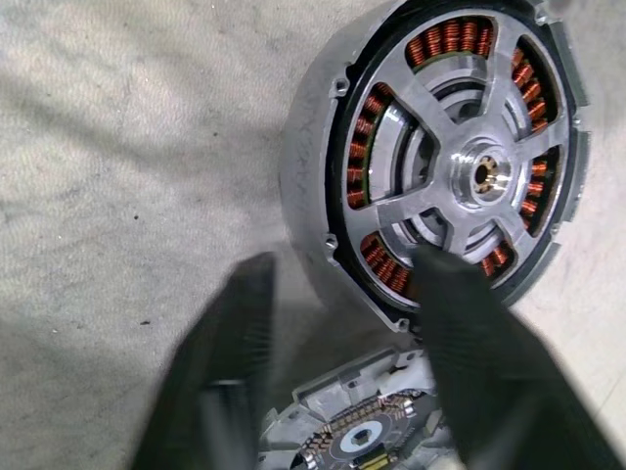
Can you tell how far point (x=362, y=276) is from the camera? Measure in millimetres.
102
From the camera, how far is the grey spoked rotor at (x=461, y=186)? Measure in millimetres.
103
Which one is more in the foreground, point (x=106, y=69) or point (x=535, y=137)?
point (x=106, y=69)
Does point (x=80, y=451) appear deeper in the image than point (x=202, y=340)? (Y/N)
Y.
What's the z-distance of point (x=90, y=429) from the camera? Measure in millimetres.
99
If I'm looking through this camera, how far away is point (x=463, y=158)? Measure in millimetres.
102
